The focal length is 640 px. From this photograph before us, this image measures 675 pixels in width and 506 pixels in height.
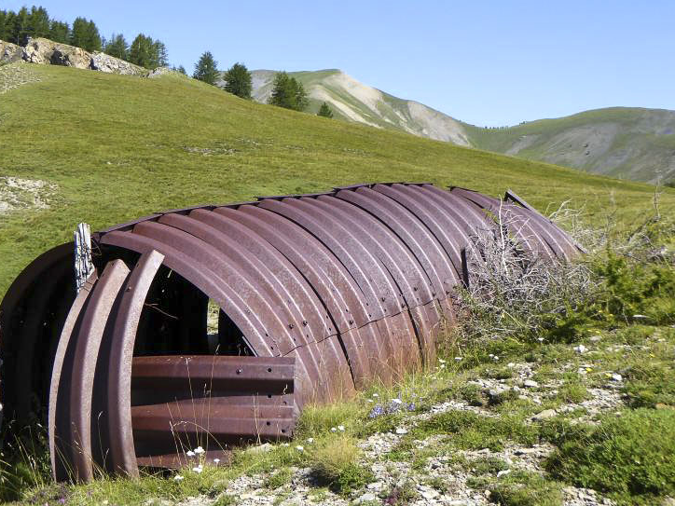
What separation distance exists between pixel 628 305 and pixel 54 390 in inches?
281

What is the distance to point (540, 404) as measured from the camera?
247 inches

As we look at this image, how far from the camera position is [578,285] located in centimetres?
941

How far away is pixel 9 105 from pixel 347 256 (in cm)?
5142

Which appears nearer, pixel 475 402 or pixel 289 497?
pixel 289 497

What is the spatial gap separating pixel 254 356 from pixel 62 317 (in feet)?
12.0

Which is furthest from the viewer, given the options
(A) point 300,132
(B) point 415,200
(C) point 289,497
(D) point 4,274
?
(A) point 300,132

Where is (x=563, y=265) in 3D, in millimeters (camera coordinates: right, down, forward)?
(3404, 189, 10088)

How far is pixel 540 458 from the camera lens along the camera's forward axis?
523 cm

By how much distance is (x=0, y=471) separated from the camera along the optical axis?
7.00 metres

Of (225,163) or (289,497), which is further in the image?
(225,163)

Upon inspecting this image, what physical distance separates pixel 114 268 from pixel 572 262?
8107 mm

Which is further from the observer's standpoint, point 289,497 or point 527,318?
point 527,318

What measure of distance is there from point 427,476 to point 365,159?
46108mm

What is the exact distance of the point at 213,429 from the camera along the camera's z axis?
6.24 m

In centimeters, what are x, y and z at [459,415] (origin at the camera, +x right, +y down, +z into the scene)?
(116, 157, 628)

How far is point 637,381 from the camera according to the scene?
644cm

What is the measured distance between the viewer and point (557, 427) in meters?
5.66

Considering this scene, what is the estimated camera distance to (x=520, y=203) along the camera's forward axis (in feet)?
44.6

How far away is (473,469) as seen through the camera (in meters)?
5.21

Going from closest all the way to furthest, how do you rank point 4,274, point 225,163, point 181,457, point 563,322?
point 181,457 < point 563,322 < point 4,274 < point 225,163

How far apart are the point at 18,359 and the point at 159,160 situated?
3553 centimetres

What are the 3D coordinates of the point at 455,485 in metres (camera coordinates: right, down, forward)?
(0.90, 1.79, 5.00)
